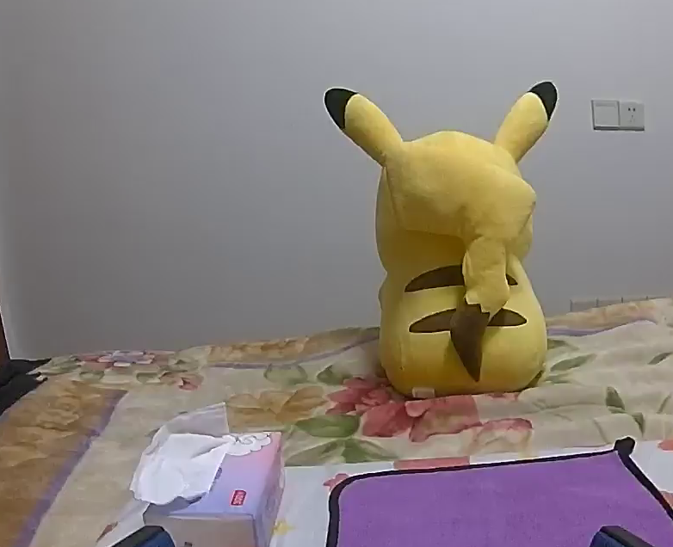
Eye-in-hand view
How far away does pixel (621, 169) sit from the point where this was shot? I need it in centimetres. 180.4 cm
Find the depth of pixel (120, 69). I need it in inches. 70.6 in
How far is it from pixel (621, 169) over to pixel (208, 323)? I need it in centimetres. 133.8 cm
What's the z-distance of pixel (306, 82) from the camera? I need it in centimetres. 179.7 cm
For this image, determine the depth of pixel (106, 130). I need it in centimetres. 182.6 cm
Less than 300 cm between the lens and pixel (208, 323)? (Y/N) Y
